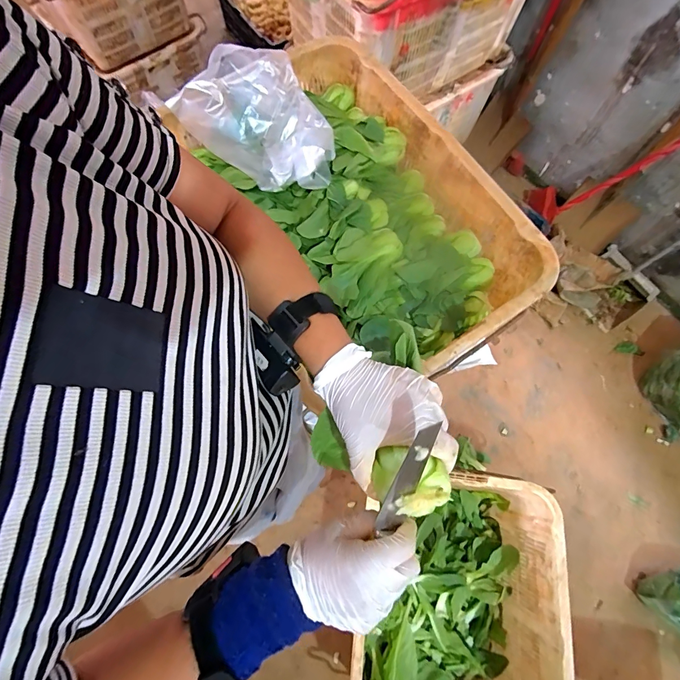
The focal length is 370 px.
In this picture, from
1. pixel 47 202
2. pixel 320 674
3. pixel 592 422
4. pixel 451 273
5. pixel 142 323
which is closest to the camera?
pixel 47 202

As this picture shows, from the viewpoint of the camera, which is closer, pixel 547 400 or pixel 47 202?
pixel 47 202

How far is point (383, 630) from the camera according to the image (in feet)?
3.28

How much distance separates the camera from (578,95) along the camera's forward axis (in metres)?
1.31

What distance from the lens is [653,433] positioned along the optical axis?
133.8cm

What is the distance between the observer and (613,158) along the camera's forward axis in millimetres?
1359

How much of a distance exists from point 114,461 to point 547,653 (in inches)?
44.82

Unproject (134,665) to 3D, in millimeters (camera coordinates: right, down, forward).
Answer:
(-162, 256, 295)

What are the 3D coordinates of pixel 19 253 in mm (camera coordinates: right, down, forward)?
(-151, -41, 177)

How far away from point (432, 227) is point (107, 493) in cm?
72.2

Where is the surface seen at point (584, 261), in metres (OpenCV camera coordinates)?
(0.940, -0.301, 1.441)

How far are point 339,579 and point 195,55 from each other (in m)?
1.87

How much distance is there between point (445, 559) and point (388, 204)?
993mm

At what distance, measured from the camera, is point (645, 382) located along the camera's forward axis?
4.576ft

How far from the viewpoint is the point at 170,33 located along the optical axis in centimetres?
139.1

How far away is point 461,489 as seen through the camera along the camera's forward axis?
123.5cm

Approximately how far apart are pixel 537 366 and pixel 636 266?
1.851 ft

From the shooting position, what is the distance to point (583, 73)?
1.25m

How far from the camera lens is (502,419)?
135.8cm

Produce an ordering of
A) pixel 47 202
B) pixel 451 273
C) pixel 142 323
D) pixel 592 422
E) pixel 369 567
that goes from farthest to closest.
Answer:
pixel 592 422, pixel 451 273, pixel 369 567, pixel 142 323, pixel 47 202

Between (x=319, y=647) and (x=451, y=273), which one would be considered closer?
(x=451, y=273)

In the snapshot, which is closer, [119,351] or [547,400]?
[119,351]

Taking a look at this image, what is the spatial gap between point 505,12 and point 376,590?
1.46m
